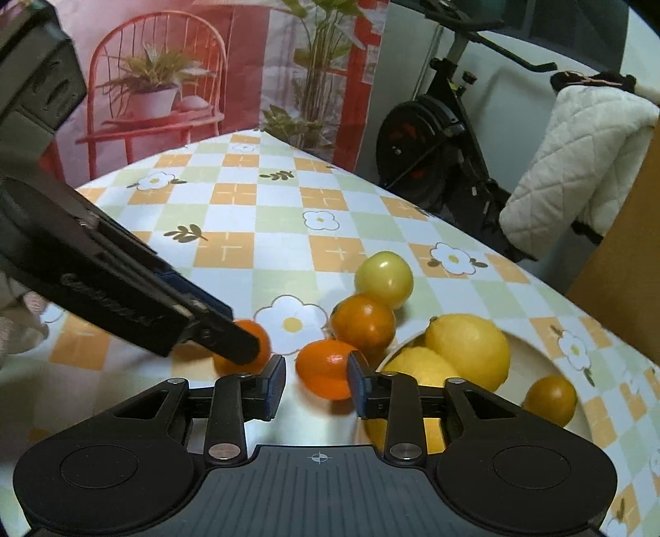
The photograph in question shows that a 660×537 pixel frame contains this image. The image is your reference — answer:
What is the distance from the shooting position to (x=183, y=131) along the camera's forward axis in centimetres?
76.6

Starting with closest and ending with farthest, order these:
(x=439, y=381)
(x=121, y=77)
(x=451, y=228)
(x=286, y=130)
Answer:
(x=439, y=381), (x=451, y=228), (x=121, y=77), (x=286, y=130)

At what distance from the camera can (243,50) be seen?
655 mm

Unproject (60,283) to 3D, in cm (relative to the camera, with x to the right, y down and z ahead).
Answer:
(-7.3, -0.2, 6.5)

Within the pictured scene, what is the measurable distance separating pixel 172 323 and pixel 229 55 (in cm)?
88.8

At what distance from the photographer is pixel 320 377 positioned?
16.3 centimetres

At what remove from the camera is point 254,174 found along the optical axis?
15.51 inches

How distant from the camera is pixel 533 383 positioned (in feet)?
0.58

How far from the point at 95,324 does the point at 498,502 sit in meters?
0.11

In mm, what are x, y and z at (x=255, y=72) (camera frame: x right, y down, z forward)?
(-180, -627, 720)

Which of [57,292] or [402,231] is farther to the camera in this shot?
[402,231]

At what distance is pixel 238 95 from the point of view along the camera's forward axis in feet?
2.48

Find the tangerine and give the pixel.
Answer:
[265,350]

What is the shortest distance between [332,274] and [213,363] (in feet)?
0.42

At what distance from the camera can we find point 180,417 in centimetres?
7.4

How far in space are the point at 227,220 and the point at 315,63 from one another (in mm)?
768

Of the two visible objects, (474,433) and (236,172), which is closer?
(474,433)

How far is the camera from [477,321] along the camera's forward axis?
17.4 cm
